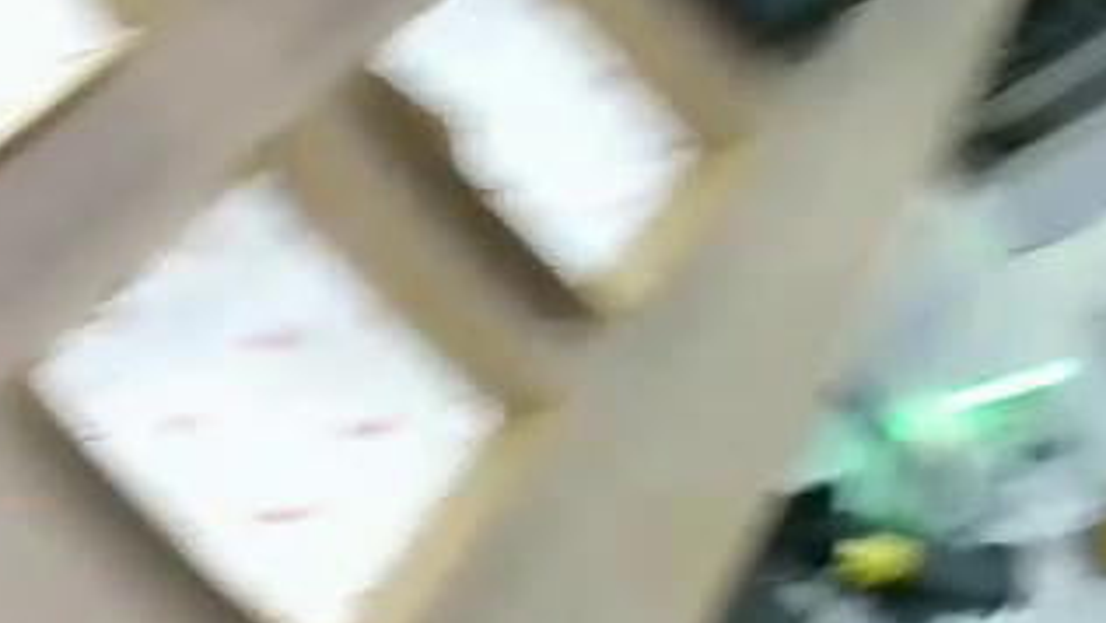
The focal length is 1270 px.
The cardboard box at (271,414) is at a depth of 42 centimeters.
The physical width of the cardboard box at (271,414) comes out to 15 centimeters.
